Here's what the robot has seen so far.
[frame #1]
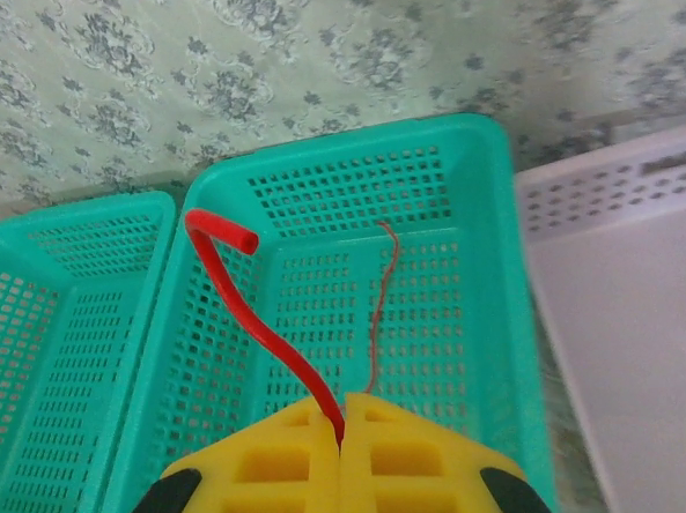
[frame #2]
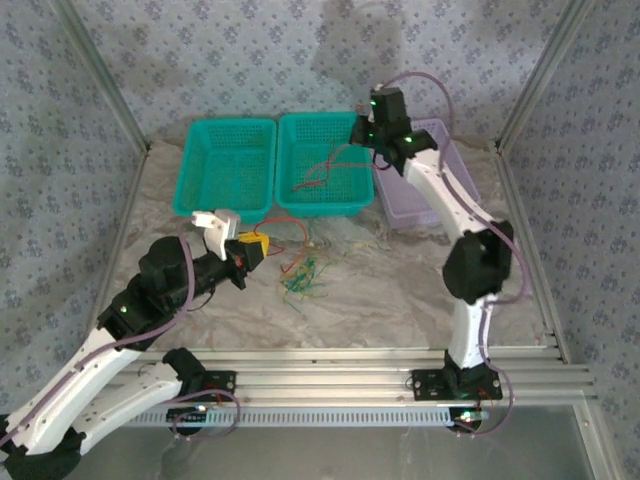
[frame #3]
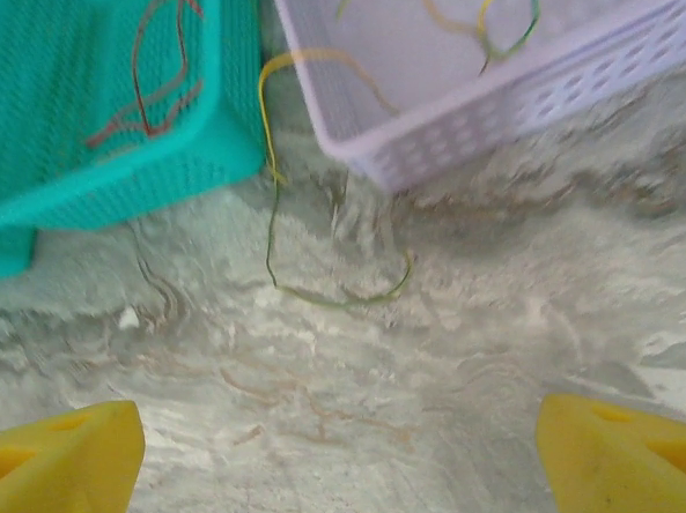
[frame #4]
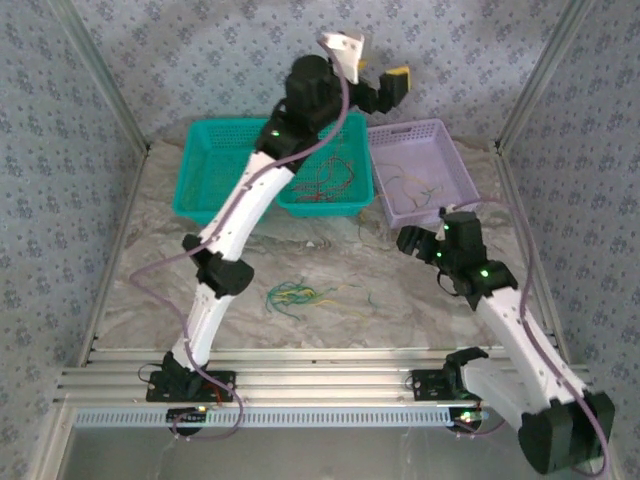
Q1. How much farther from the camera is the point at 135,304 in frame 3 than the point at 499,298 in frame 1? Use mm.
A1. 87 mm

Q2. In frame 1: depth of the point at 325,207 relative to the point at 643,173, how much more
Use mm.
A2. 96 mm

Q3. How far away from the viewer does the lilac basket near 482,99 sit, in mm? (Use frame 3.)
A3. 212 mm

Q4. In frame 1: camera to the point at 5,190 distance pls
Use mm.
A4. 478 mm

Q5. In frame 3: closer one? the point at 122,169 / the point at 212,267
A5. The point at 122,169

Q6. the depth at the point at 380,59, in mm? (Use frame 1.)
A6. 298 mm

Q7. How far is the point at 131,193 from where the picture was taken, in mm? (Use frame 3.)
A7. 323 mm

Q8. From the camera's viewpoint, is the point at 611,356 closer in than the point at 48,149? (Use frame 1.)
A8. Yes

